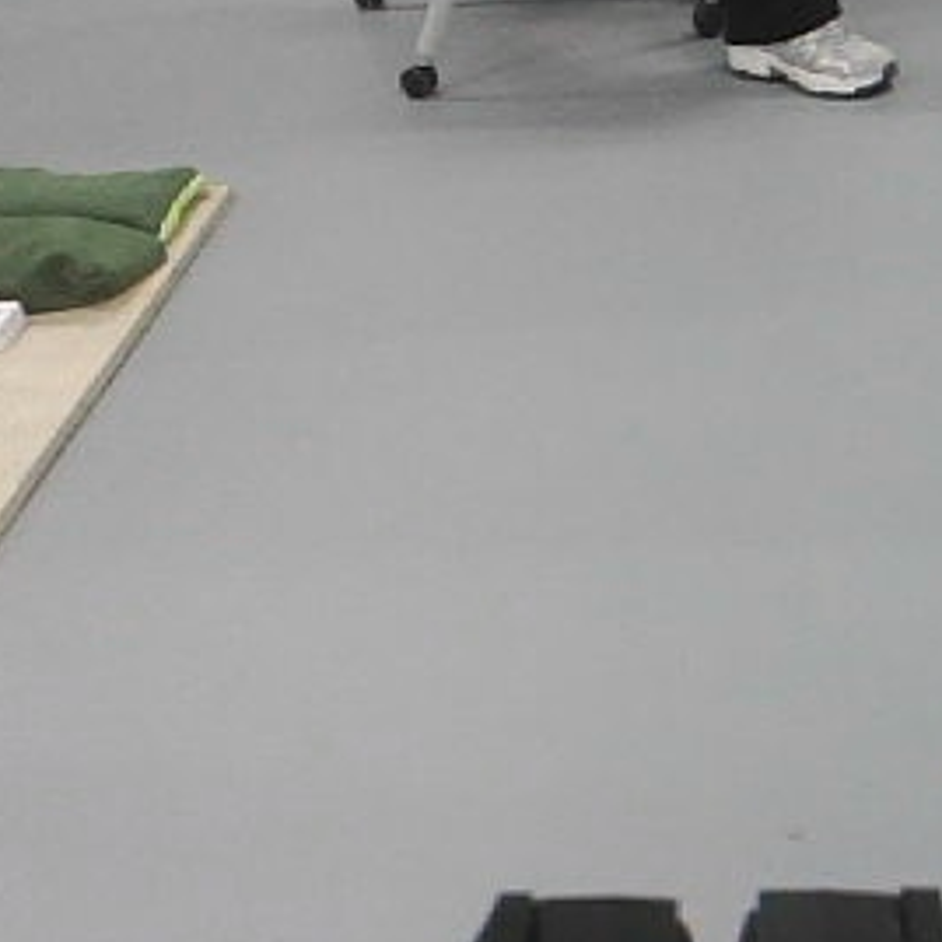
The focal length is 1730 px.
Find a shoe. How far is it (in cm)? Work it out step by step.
Location: (824, 61)
Edge pixels: (730, 57), (894, 57)
Size in pixels = 894 - 730 = 164 px
Actual size ≈ 26.3 cm
Distance from the camera = focal length * actual size / size in pixels = 1730 * 26.3 / 164 = 277.4 cm
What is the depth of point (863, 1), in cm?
294.7
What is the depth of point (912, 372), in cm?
191.8
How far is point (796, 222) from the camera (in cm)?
225.5
